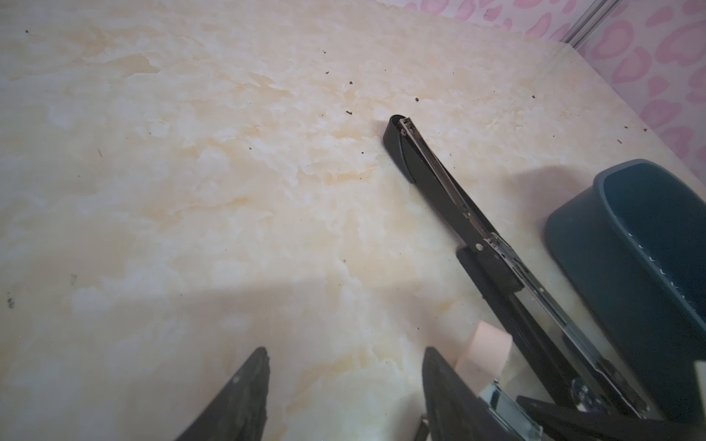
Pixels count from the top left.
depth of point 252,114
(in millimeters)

That's 241 mm.

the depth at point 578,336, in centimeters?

Approximately 17.9 cm.

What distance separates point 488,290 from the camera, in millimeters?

Somewhere near 210 mm.

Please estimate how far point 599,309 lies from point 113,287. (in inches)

It's about 15.1 in.

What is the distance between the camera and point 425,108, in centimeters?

It's roughly 31.9 cm from the lens.

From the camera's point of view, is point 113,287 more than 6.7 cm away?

Yep

